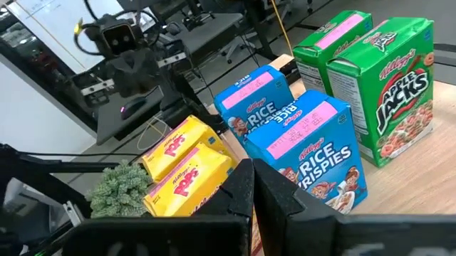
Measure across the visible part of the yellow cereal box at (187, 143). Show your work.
Actual span ≈ 7.8 cm
Edge pixels: (141, 160), (216, 133)
Span in pixels = √((216 - 141)² + (160 - 133)²) = 80 px
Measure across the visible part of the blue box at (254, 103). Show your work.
Actual span ≈ 7.1 cm
Edge pixels: (227, 123), (285, 82)
Span in pixels = √((285 - 227)² + (123 - 82)²) = 71 px
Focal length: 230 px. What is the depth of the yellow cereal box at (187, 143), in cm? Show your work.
Distance = focal length × actual span / span in pixels = 230 × 7.8 / 80 = 22.4 cm
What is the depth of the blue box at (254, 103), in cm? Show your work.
Distance = focal length × actual span / span in pixels = 230 × 7.1 / 71 = 23.0 cm
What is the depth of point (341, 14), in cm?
24.1
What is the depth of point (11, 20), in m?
2.631
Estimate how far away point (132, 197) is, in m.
0.515
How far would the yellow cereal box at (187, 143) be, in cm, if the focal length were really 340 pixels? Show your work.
Distance = focal length × actual span / span in pixels = 340 × 7.8 / 80 = 33.1 cm
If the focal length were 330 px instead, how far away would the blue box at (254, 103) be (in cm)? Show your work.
Distance = focal length × actual span / span in pixels = 330 × 7.1 / 71 = 33.0 cm
